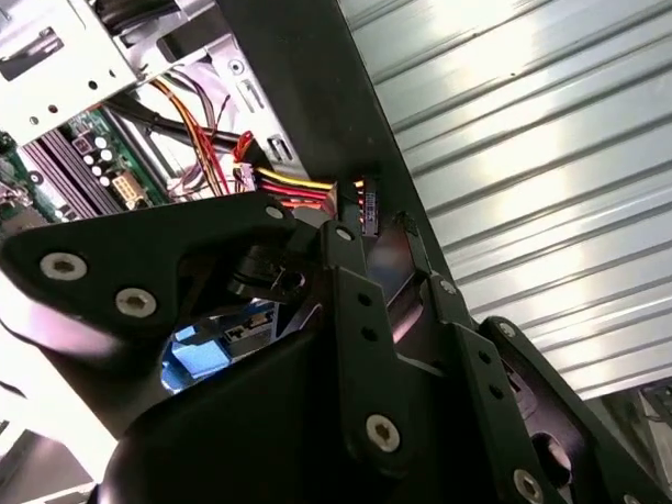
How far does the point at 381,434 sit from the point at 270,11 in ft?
0.44

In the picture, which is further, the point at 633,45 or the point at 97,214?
the point at 97,214

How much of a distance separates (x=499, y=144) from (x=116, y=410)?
1.107 feet

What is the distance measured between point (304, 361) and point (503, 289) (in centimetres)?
37.2

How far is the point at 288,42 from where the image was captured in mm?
146

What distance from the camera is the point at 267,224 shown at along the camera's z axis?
0.355 ft

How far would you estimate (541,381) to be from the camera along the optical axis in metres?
0.10

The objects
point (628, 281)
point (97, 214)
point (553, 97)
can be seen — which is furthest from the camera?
point (628, 281)

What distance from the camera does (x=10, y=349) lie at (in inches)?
2.71

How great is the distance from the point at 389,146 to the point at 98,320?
124 mm

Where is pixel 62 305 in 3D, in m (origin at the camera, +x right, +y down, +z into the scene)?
(-0.040, 0.008, 0.063)

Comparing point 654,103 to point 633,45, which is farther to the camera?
point 654,103

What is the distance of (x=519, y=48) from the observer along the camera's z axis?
30.4cm

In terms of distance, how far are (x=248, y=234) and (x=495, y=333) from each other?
0.07 m

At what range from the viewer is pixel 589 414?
0.10m

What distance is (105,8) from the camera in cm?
15.3

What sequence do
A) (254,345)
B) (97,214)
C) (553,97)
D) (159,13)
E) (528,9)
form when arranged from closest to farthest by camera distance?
(159,13) → (254,345) → (528,9) → (553,97) → (97,214)

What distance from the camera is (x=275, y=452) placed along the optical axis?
6.3 cm

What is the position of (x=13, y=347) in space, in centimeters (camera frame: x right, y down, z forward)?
(-5.1, 1.5, 6.8)

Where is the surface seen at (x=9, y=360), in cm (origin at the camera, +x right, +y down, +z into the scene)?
(-5.3, 1.8, 7.0)

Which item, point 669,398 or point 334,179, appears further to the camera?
point 669,398

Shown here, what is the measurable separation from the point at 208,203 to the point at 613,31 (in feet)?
1.07

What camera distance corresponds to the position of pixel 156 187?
344mm
